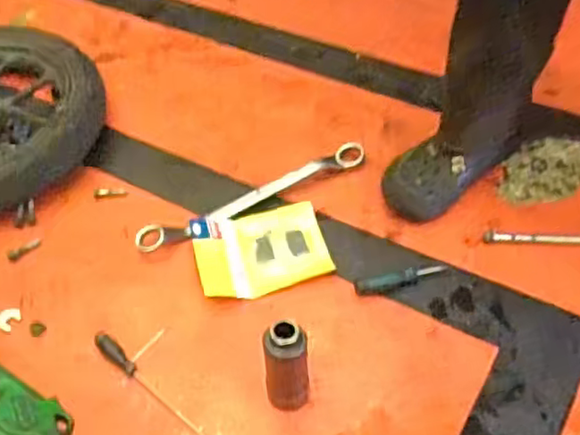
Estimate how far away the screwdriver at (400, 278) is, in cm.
90.8
